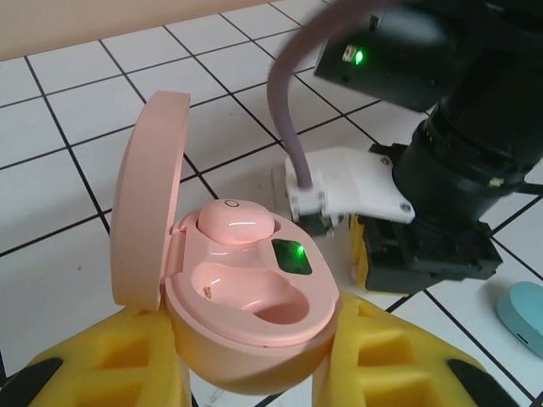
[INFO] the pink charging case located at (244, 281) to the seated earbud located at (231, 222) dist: 0.017 m
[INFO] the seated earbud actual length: 0.021 m
